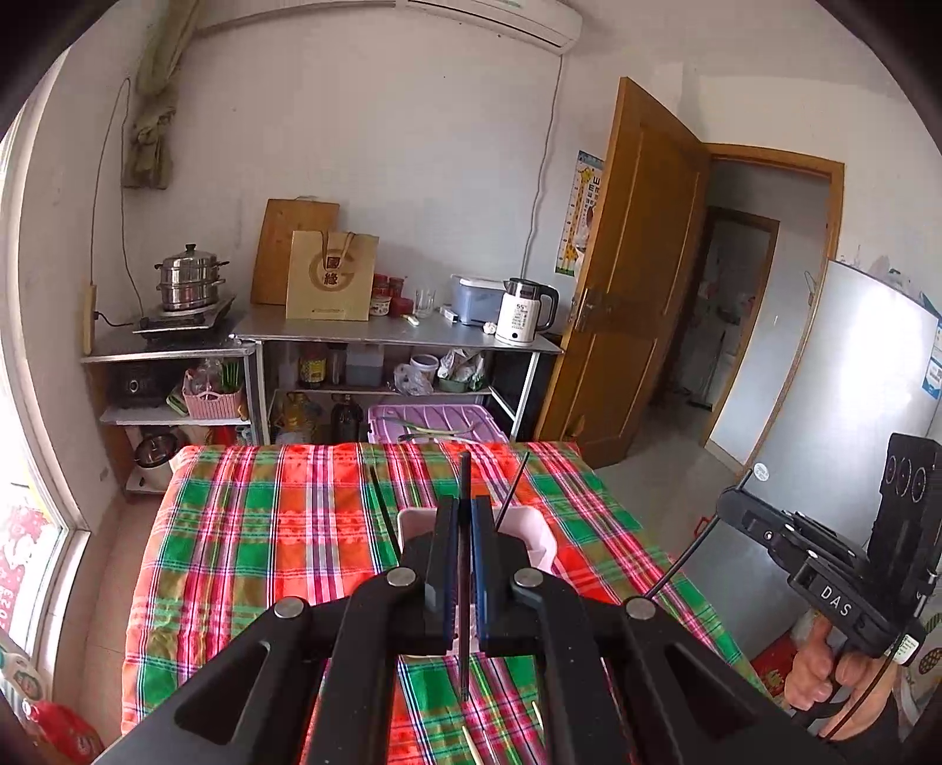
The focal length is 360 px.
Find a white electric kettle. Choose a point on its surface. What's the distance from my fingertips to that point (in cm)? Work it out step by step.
Where the fingertips would meet: pixel (465, 506), depth ≈ 13.1 cm
White electric kettle: pixel (518, 322), depth ≈ 127.1 cm
Ahead = object depth − fingertip depth = 127.1 − 13.1 = 114.0 cm
Right of the fingertips ≈ 18.7 cm
Down from the fingertips ≈ -35.6 cm
Total distance = √(ahead² + right² + down²) = √(114.0² + 18.7² + (-35.6)²) = 120.9 cm
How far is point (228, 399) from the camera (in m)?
1.002
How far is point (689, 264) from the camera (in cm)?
152.1
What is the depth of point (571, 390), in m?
1.551
